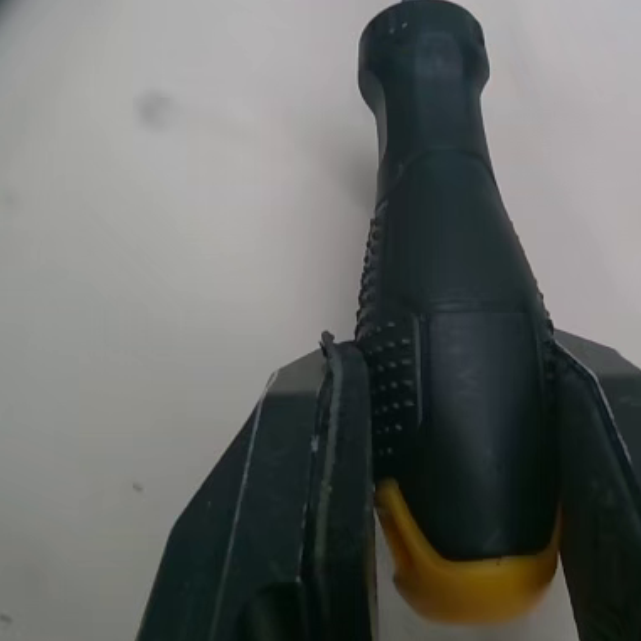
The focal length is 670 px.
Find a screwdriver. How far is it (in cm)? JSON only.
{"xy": [456, 344], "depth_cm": 8.0}
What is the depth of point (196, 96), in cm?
14.0
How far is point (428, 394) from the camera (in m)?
0.08
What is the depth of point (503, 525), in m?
0.07
